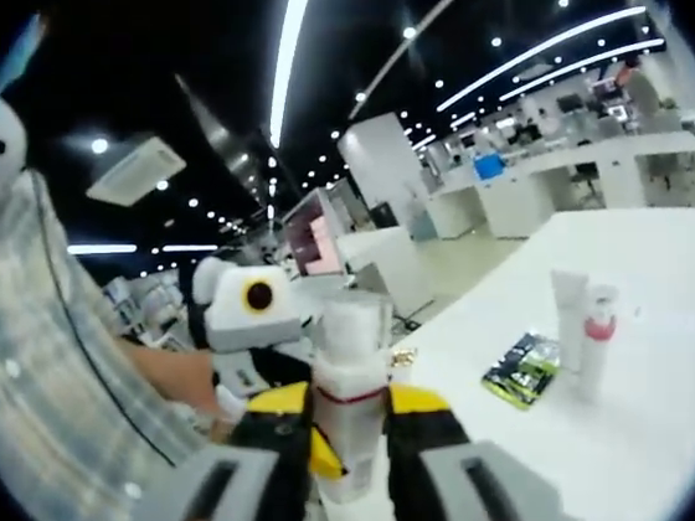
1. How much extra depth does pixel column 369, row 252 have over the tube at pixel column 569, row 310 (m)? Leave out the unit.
1.81
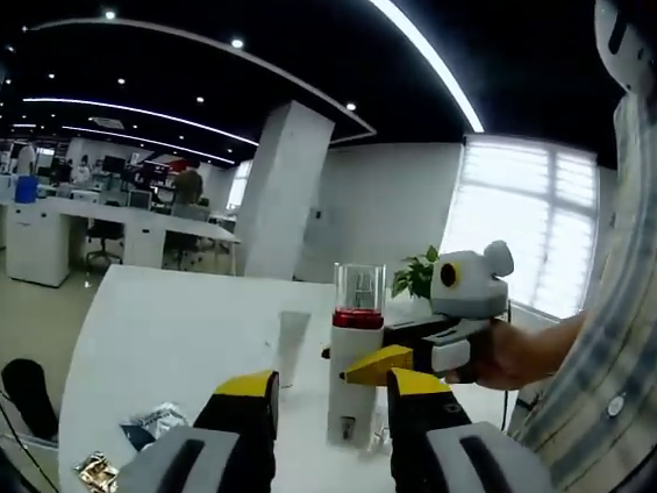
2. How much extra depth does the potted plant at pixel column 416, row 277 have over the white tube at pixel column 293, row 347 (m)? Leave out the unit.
0.74
